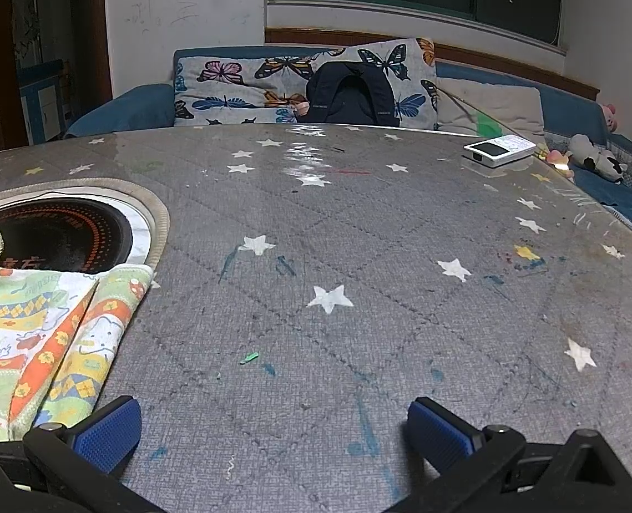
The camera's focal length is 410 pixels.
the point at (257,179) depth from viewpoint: 0.358 meters
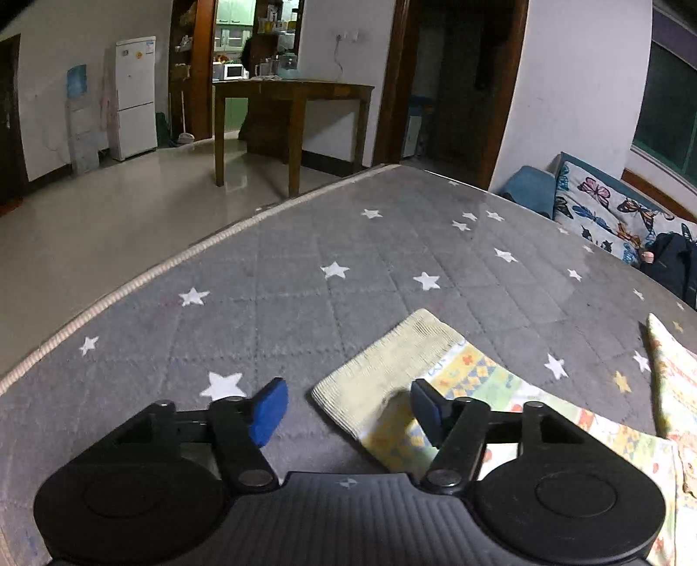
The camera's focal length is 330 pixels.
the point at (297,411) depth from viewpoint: 0.164 meters
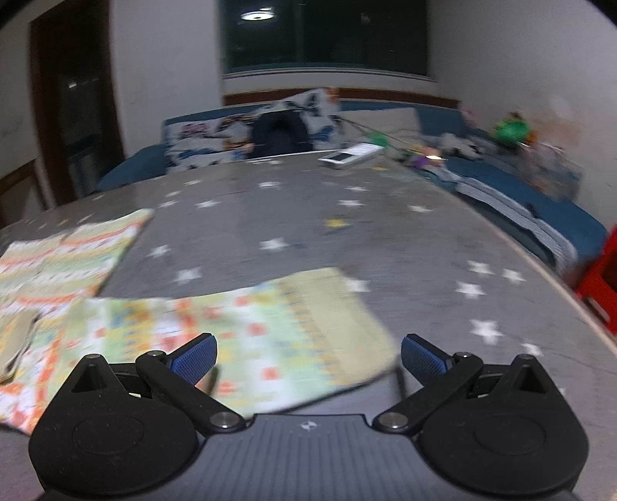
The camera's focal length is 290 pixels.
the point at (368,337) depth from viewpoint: 0.171 meters
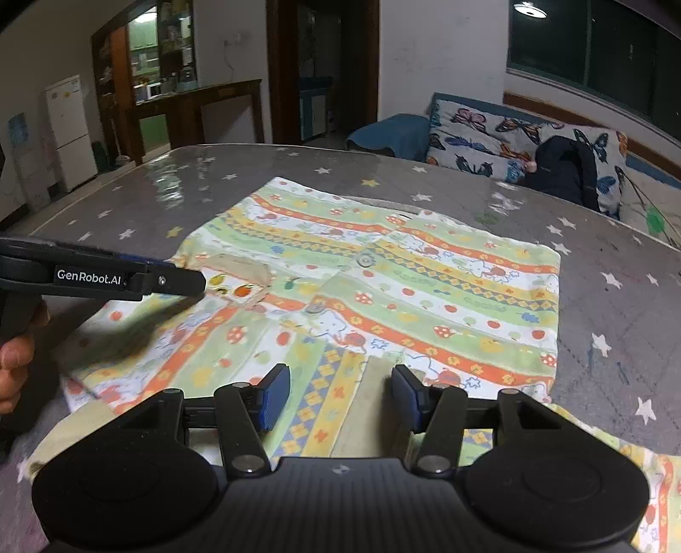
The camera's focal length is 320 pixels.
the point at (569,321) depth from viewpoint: 0.207 meters
